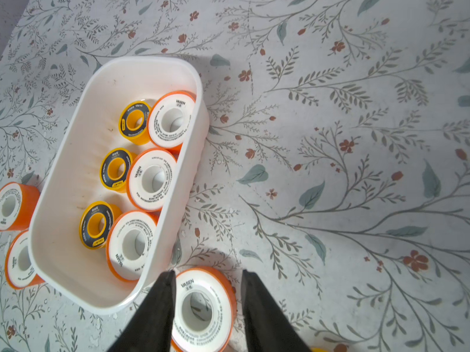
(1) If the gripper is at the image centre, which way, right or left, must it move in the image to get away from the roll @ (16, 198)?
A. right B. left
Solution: A. right
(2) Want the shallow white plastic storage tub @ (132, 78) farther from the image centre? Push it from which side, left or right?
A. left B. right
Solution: B. right
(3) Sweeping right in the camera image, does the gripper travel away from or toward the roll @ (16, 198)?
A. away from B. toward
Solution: A. away from
